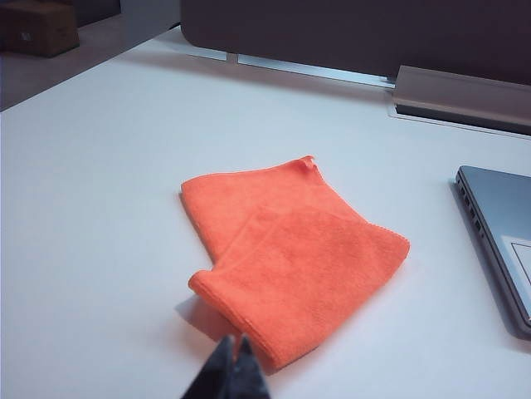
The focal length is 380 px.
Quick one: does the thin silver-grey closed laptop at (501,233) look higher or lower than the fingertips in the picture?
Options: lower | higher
higher
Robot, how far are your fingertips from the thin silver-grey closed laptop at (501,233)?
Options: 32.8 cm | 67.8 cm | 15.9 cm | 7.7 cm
32.8 cm
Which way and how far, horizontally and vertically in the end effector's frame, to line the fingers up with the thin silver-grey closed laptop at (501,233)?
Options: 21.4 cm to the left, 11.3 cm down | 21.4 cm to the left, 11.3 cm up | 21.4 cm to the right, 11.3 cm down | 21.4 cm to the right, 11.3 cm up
21.4 cm to the right, 11.3 cm down
